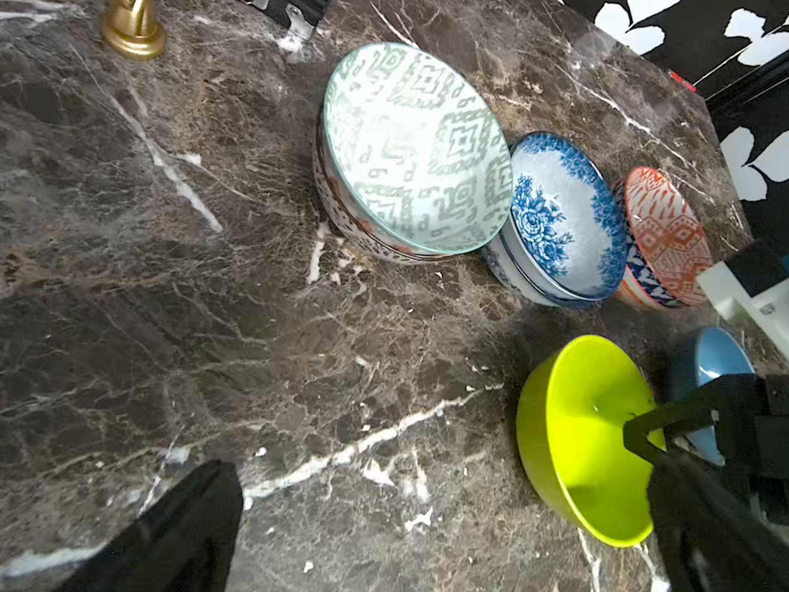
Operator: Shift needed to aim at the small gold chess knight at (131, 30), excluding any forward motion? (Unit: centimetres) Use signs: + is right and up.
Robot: -16, 8
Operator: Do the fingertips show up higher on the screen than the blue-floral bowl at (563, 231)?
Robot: no
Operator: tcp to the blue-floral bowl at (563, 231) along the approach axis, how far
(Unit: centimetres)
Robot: 24
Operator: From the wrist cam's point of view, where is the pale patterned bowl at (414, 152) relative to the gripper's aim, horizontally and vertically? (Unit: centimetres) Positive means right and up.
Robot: -2, 1
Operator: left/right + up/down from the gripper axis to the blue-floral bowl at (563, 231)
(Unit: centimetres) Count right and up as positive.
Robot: 10, -6
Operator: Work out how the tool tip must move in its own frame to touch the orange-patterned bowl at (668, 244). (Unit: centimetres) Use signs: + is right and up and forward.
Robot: 20, -9, 27
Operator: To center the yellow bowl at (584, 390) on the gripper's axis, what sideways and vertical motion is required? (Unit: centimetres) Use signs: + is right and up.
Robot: 10, -14
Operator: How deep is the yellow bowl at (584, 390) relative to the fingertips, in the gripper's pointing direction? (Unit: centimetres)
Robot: 16
